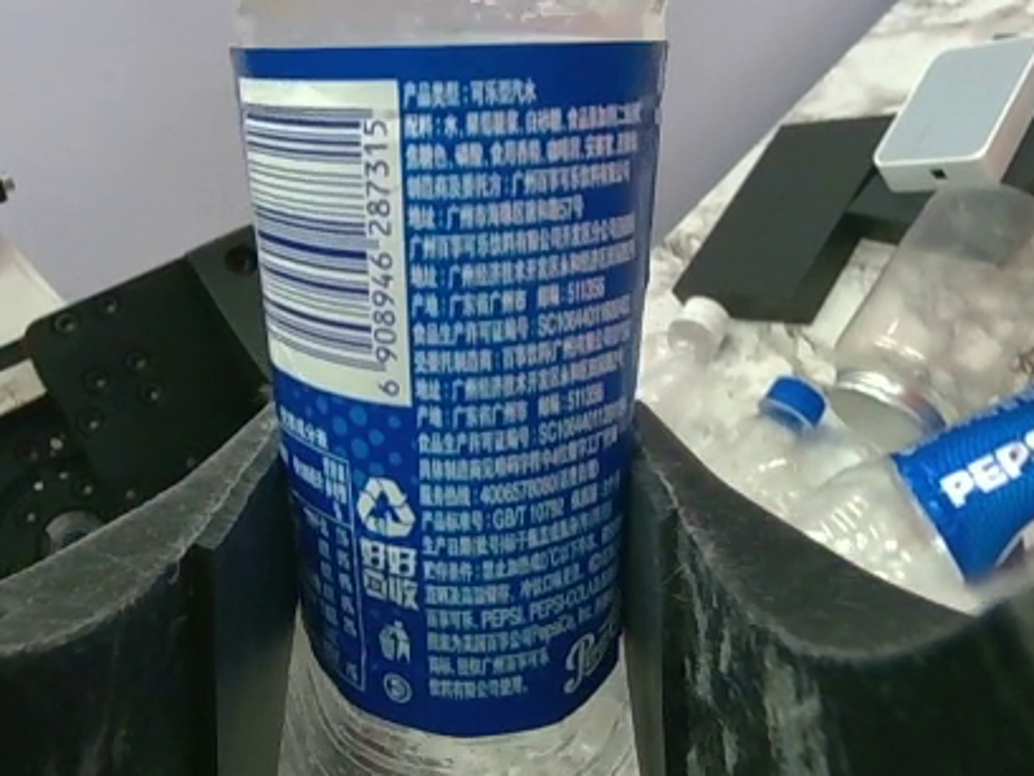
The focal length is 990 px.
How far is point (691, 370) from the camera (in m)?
0.609
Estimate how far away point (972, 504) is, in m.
0.391
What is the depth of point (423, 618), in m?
0.106
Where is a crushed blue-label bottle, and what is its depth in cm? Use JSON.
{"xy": [453, 195], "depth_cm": 9.4}
